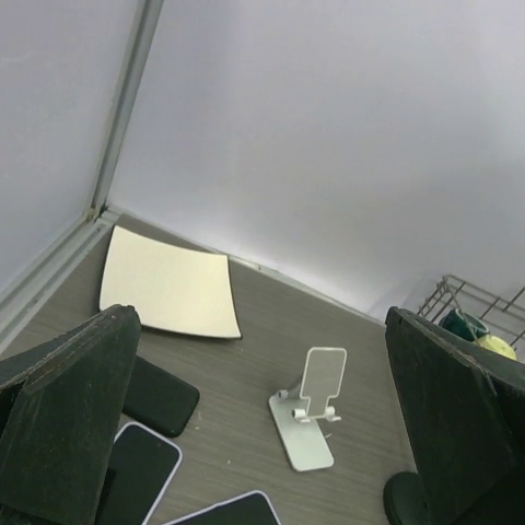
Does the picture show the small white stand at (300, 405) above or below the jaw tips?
Below.
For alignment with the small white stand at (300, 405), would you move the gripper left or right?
Right.
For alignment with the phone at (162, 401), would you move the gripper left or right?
Left.
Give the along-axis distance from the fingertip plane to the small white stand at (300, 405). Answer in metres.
0.135m.
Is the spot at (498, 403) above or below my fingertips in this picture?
Below.
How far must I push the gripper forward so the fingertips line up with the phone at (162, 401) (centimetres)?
12.4cm.
